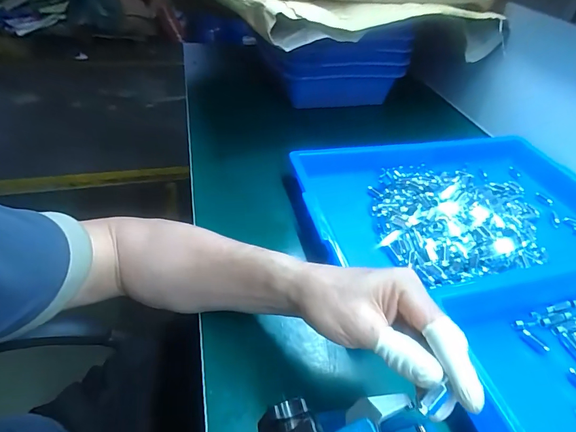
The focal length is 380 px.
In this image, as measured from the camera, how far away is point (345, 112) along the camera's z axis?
78.5 centimetres

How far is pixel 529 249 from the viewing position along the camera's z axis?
0.448m

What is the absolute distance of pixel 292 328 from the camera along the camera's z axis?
14.73 inches

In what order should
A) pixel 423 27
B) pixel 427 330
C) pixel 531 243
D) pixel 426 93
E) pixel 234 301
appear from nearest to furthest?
1. pixel 427 330
2. pixel 234 301
3. pixel 531 243
4. pixel 423 27
5. pixel 426 93

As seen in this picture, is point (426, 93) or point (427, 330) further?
point (426, 93)

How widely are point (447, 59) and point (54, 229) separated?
686 millimetres

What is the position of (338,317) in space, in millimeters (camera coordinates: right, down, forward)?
(36, 69, 255)

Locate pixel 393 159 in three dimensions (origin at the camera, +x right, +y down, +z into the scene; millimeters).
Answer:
(167, -89, 578)

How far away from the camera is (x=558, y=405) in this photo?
1.046 ft

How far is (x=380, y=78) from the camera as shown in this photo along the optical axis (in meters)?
0.737

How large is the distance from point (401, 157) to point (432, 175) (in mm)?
58

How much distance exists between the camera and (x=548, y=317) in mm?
377

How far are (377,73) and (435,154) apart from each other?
229 mm

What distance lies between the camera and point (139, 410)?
0.509 meters

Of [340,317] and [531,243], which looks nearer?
[340,317]

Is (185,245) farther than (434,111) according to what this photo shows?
No

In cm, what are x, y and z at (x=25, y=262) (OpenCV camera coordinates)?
(-19.0, 3.4, 29.4)

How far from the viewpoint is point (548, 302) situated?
38.9 cm

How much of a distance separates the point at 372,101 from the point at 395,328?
626 mm

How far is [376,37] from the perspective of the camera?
25.44 inches

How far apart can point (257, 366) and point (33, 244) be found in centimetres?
20.7

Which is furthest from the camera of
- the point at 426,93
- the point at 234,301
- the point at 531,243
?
the point at 426,93

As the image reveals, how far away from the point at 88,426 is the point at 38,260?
30.1 cm
